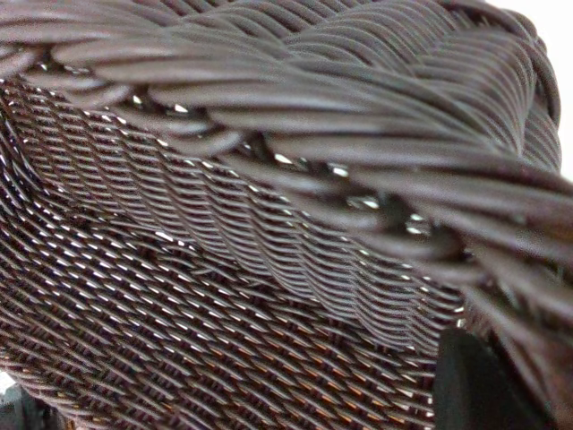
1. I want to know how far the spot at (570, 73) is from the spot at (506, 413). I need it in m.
0.258 metres
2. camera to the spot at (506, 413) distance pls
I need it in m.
0.090 metres
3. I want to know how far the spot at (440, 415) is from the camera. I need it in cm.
11.7 centimetres
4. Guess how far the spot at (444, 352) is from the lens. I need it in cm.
11.8 centimetres
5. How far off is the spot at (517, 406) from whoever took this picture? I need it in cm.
9.2 centimetres
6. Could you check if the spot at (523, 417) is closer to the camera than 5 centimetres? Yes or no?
no
